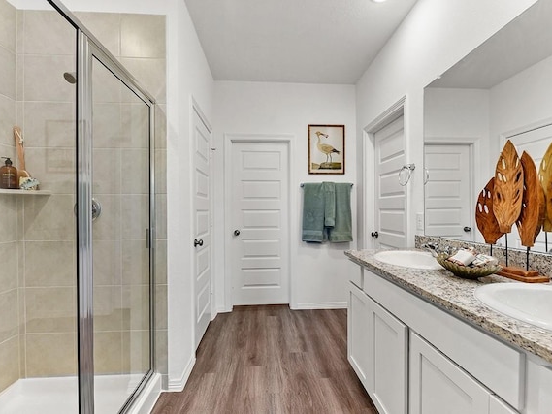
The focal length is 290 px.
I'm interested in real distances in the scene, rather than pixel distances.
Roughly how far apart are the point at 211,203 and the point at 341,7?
202cm

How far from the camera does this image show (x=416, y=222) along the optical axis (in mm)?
2024

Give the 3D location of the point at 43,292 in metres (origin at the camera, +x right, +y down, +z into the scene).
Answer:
(-1.29, 0.47, 1.61)

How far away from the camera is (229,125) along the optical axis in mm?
3122

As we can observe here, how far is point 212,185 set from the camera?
3.01m

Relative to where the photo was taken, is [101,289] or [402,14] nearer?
[101,289]

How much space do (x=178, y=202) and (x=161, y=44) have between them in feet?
3.22

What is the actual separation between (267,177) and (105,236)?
198cm

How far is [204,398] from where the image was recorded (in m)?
1.73

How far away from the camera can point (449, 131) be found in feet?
5.48

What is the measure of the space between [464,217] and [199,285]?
1.93 meters

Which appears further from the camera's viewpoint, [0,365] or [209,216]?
[209,216]

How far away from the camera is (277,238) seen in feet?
10.7

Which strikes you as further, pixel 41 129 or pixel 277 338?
pixel 277 338

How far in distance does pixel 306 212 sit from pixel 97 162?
212cm

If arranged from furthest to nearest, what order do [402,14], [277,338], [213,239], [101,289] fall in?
1. [213,239]
2. [277,338]
3. [402,14]
4. [101,289]

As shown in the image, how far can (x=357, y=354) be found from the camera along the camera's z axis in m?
1.75

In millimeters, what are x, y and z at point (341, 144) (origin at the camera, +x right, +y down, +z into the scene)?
(745, -700, 3201)

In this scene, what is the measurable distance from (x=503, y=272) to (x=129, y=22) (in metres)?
2.39

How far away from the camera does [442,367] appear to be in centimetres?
95

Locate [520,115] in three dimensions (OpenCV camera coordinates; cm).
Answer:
(108, -40, 123)

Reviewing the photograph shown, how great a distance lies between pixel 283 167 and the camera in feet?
10.6

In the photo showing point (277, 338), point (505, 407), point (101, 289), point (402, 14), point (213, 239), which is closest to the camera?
point (505, 407)
